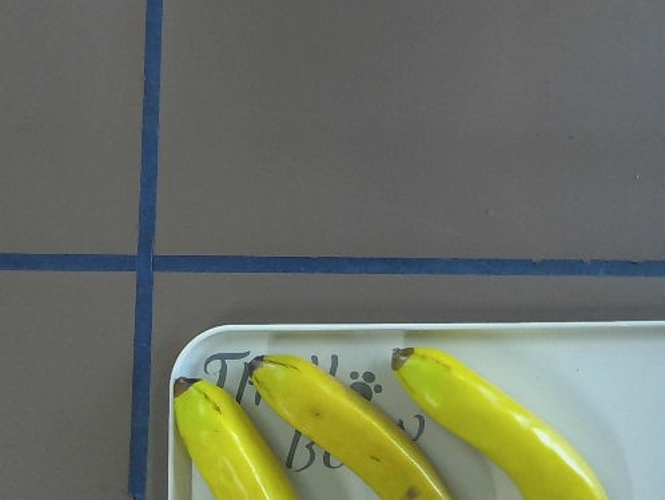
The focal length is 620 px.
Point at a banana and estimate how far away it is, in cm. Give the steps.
Location: (553, 477)
Edge pixels: (482, 450), (521, 406)
Apparent size = sqrt((521 - 482)^2 + (450 - 406)^2) = 59 px
Actual size: about 3.2 cm
Distance from the camera = focal length * actual size / apparent size = 620 * 3.2 / 59 = 33.6 cm
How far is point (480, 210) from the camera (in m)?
0.382
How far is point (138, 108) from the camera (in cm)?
37.6
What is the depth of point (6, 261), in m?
0.364
